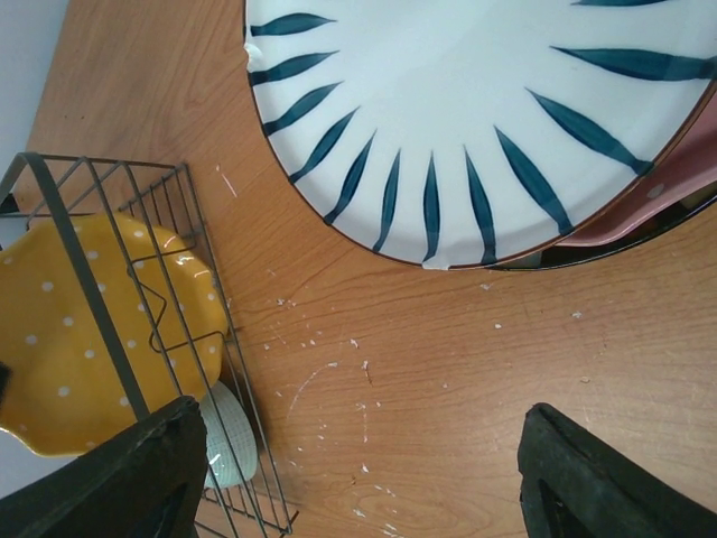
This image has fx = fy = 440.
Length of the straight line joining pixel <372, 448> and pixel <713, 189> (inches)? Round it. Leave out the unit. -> 11
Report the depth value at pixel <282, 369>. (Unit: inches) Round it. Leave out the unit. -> 15
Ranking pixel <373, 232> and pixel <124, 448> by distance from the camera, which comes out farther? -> pixel <373, 232>
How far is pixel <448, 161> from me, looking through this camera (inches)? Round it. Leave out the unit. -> 7
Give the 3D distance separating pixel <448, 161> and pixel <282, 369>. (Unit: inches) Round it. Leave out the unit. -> 10
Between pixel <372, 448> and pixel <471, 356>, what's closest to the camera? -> pixel <471, 356>
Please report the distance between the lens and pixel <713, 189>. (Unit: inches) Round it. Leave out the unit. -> 6
